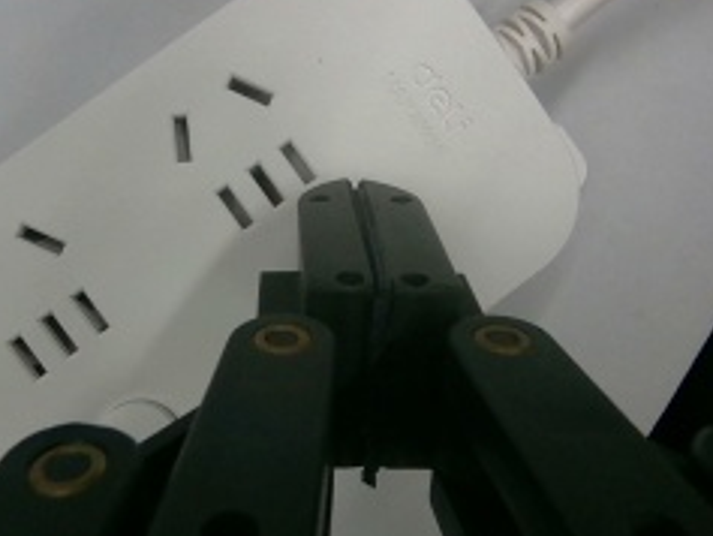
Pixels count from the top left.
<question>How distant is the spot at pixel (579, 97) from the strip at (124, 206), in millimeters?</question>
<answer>100 millimeters</answer>
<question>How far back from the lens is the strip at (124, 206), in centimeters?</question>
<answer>10.6 centimeters</answer>
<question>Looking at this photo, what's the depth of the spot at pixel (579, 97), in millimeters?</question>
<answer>147 millimeters</answer>
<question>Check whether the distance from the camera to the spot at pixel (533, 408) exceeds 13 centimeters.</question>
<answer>nope</answer>
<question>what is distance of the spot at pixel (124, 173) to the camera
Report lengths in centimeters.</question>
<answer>10.5 centimeters</answer>
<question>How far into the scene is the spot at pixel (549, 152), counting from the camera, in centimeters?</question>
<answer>11.4 centimeters</answer>
